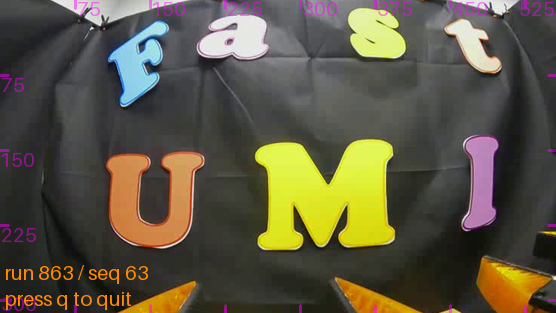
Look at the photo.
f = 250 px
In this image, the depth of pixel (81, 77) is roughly 52.9 centimetres.
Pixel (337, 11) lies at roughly 60.6 centimetres from the camera.
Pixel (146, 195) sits 52.0 centimetres from the camera.
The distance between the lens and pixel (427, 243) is 47.4 centimetres.
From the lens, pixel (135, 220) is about 50.0 centimetres away.
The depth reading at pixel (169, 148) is 54.7 centimetres.
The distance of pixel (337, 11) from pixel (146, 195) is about 79.8 centimetres.
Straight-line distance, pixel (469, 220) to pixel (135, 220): 85.0 centimetres.
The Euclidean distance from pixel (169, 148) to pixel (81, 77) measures 43.4 centimetres.
